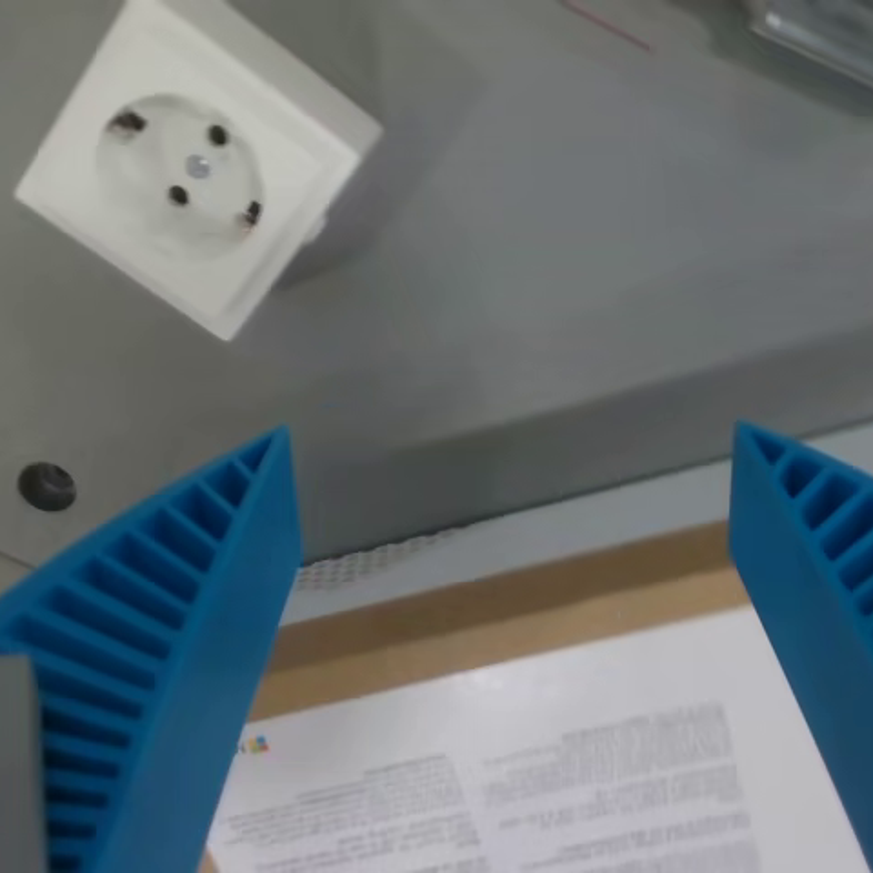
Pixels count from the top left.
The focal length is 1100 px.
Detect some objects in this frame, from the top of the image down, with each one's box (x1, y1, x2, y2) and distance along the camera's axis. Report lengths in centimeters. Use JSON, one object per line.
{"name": "white power socket", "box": [16, 0, 380, 340], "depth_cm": 27.6}
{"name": "white printed paper", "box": [209, 609, 868, 873], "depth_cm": 31.7}

